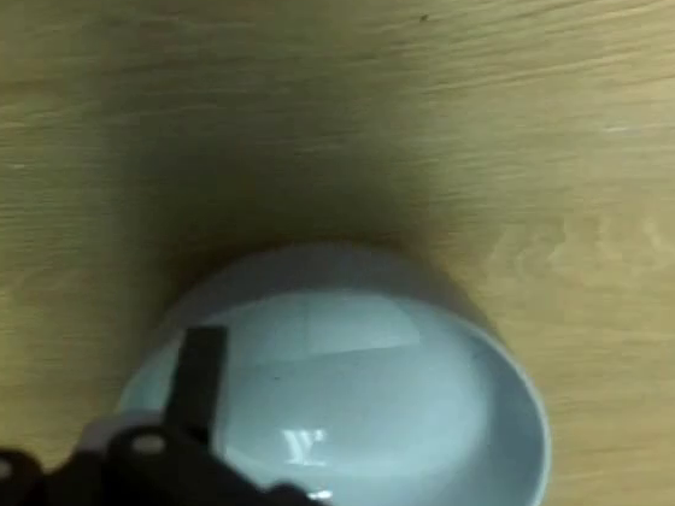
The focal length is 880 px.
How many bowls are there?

Just one

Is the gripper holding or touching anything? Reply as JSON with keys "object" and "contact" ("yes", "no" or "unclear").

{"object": "bowl", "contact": "unclear"}

From the camera's point of view, is the bowl located at (373, 413) more than 0.86 m away? (Y/N)

N

How far is point (479, 193) from where the picture was taken (metres)? Tell me briefly.

Its depth is about 0.365 m.

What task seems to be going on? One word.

Grasping

